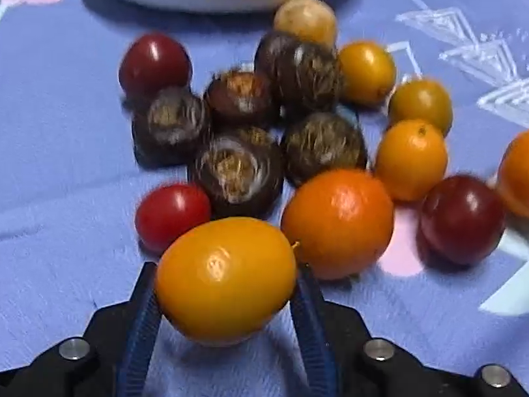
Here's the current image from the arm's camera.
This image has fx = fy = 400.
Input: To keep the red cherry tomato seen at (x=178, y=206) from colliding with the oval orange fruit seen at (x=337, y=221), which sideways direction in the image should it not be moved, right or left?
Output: right
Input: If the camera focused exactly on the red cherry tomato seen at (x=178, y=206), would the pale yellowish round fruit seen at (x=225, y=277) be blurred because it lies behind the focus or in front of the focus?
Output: in front of the focus
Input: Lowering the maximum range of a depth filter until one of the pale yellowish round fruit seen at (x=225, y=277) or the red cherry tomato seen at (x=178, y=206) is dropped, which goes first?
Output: the red cherry tomato
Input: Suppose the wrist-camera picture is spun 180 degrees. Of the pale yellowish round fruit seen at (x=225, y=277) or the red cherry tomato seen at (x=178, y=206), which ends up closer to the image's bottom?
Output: the red cherry tomato
